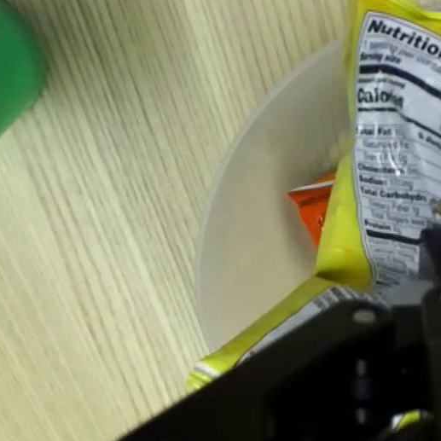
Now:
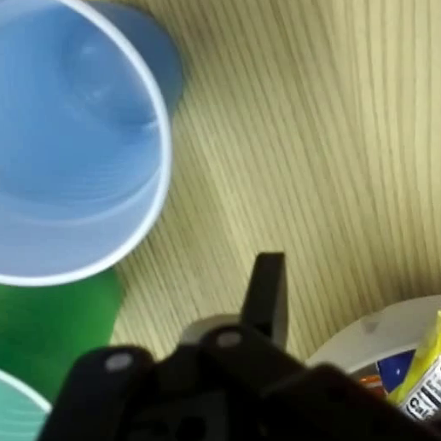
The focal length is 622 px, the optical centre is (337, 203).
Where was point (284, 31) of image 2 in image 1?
out of view
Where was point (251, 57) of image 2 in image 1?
out of view
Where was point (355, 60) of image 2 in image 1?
out of view
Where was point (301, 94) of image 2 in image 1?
out of view
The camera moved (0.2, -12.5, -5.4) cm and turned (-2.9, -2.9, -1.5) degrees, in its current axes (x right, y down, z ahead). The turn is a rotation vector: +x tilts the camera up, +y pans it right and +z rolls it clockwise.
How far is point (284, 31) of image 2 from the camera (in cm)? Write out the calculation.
Match in image 1: out of view, so can't triangulate
Depth by eye ≈ 28.1 cm
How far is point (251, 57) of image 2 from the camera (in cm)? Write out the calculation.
Match in image 1: out of view, so can't triangulate
Depth by eye ≈ 28.5 cm
